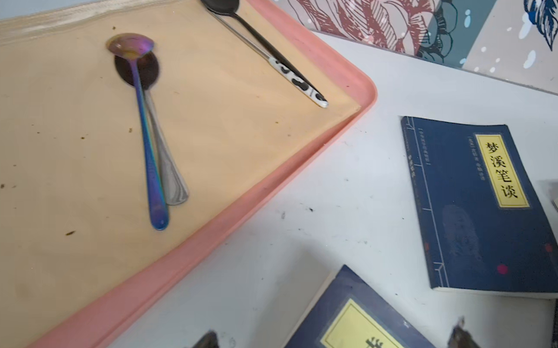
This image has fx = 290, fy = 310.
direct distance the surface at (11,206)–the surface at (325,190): 22.3 cm
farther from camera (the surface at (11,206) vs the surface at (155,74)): the surface at (155,74)
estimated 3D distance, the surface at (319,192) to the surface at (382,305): 11.1 cm
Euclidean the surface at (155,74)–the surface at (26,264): 17.7 cm
